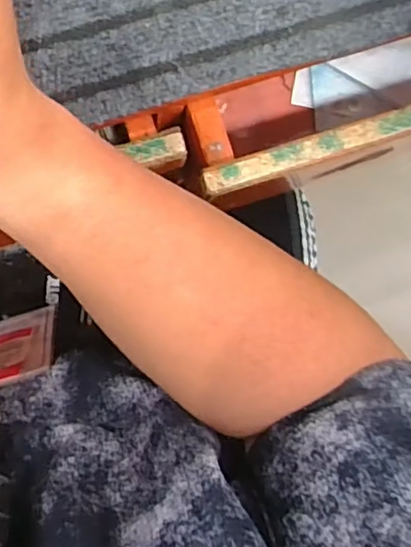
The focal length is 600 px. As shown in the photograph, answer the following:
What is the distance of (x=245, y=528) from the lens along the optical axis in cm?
27.6

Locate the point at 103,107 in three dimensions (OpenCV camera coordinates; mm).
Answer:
(-60, -99, 343)

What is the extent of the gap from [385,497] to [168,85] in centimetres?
24.0

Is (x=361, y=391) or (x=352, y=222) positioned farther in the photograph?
(x=352, y=222)

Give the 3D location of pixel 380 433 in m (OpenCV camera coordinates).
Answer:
(0.081, 0.073, 0.296)

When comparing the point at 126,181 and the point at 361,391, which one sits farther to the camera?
the point at 361,391

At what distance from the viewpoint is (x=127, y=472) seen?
0.342 m

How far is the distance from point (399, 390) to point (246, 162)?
0.150 metres

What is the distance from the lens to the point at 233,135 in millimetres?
546

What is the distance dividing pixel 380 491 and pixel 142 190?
0.545 feet

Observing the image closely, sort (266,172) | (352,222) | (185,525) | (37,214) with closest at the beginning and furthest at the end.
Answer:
(37,214)
(185,525)
(266,172)
(352,222)

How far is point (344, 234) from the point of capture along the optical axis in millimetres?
1329

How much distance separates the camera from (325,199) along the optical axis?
1.343 metres

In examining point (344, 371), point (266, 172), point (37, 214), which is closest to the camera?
point (37, 214)

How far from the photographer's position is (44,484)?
32.8cm

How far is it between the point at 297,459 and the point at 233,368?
0.053m

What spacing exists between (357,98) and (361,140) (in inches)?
7.80

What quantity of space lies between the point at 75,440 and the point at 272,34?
266 mm

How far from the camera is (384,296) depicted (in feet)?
4.233

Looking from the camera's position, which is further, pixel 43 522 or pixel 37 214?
pixel 43 522

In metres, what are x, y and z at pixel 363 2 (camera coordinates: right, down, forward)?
(0.098, -0.168, 0.357)

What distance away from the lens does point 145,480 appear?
1.087 ft

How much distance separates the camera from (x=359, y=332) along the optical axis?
32.3cm
